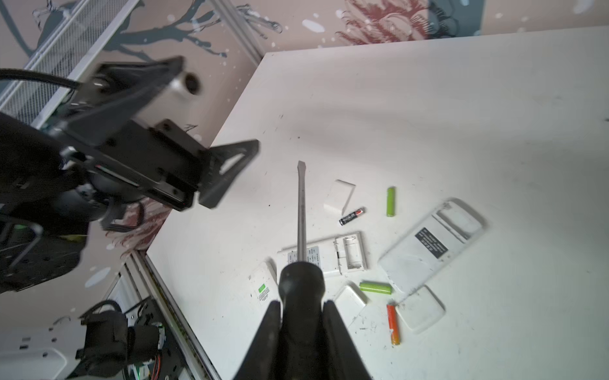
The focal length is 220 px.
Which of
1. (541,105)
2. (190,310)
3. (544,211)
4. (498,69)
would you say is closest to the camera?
(544,211)

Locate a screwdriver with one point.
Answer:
[300, 210]

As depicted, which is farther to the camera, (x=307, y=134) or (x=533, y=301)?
(x=307, y=134)

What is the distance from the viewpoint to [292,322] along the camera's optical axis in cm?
7.2

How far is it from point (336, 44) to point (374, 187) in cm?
41.5

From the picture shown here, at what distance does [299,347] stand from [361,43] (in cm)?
62.3

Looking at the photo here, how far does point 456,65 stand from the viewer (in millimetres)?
383

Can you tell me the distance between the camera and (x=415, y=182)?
344mm

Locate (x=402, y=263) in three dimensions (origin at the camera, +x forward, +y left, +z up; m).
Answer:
(0.298, -0.132, -0.093)

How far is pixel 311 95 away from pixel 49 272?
20.38 inches

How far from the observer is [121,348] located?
1.259ft

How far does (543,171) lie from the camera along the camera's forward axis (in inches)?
10.81

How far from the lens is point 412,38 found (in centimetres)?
46.2

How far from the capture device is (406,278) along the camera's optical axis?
0.290m

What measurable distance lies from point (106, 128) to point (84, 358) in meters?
0.404

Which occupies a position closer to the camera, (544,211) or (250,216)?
(544,211)

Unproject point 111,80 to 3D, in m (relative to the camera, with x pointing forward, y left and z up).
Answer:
(0.158, 0.143, 0.076)

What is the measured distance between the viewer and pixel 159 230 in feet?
2.119
